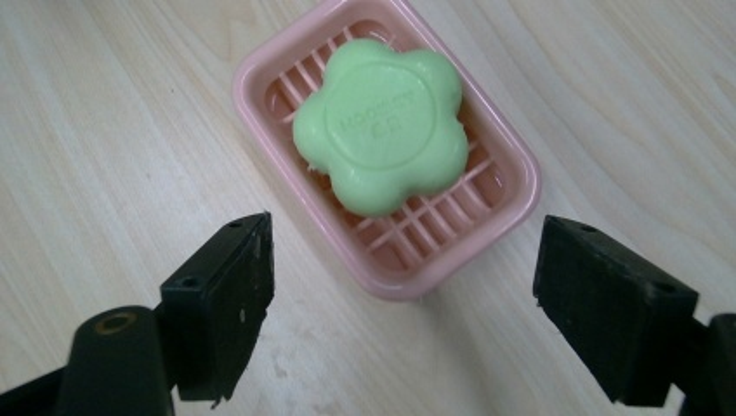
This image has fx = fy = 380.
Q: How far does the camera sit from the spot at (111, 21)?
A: 7.9 inches
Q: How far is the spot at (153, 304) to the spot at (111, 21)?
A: 6.0 inches
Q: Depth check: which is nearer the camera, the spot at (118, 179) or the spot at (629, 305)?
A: the spot at (629, 305)
